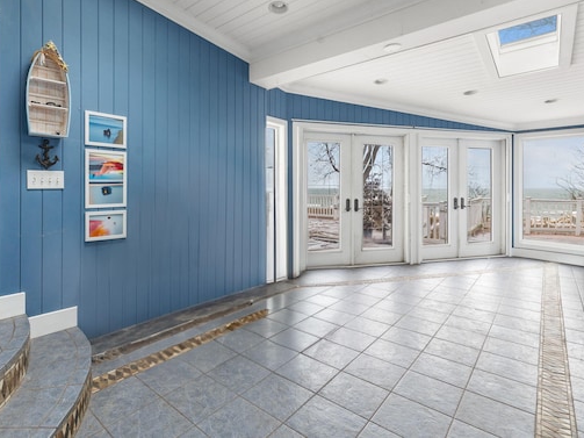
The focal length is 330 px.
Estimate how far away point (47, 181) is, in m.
2.211
